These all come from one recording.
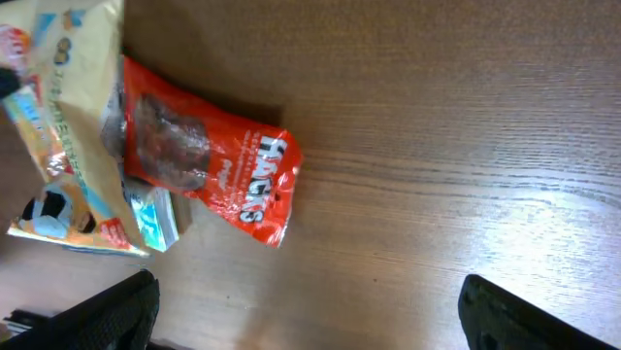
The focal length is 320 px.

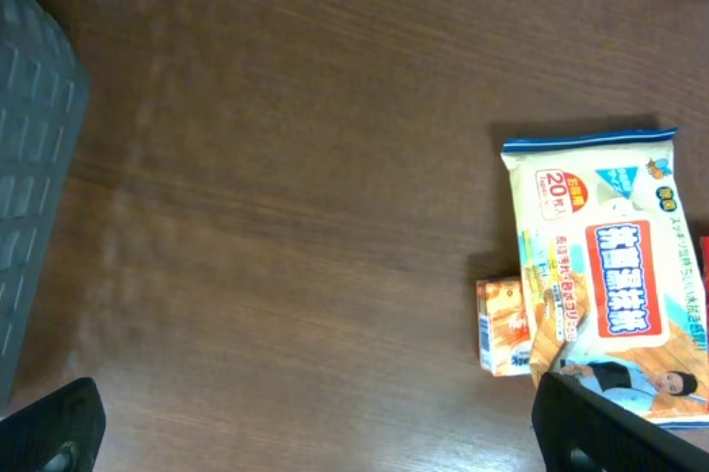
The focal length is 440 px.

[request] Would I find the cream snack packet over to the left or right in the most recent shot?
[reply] Right
